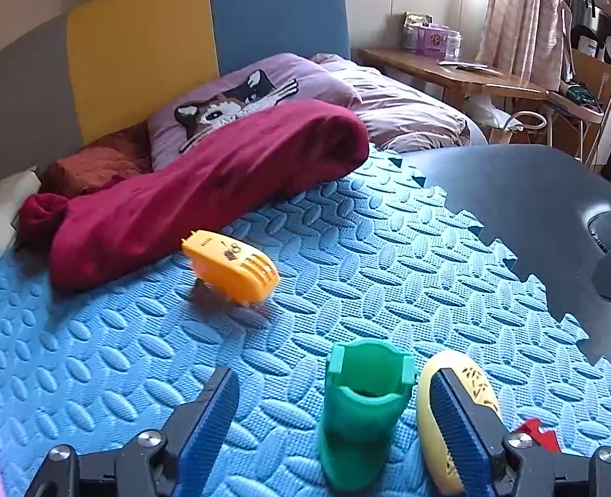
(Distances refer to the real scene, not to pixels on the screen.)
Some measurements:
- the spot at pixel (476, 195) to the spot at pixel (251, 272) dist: 278 millimeters
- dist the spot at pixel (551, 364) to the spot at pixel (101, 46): 978 millimeters
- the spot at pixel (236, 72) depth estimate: 685 millimeters
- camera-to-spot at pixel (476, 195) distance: 341 millimeters
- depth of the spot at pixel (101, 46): 590 millimeters
